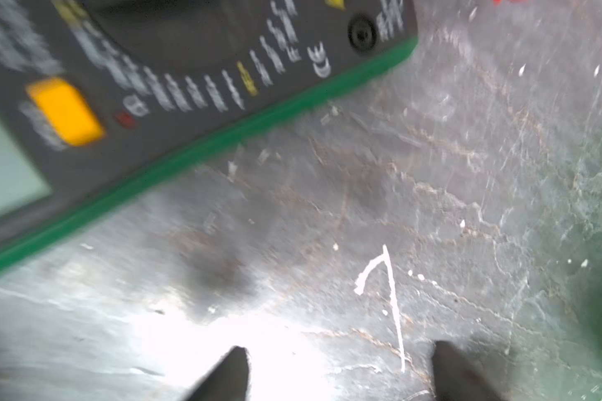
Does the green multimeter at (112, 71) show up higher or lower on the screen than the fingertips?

higher

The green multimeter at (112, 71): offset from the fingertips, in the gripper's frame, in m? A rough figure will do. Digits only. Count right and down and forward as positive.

(-0.06, -0.08, 0.01)

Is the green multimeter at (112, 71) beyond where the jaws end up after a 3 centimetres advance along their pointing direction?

nope

